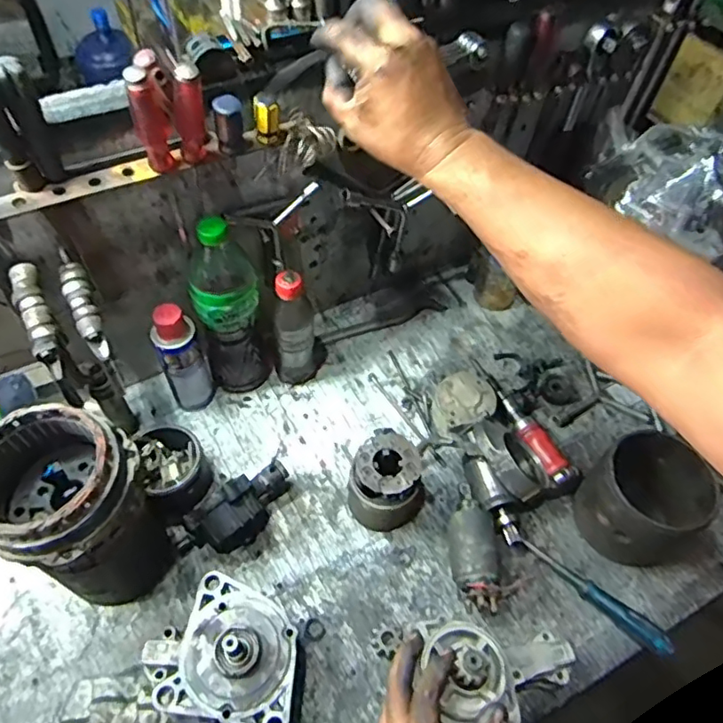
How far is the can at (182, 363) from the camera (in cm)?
72.9
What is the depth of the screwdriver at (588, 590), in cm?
66.4
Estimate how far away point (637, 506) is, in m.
0.630
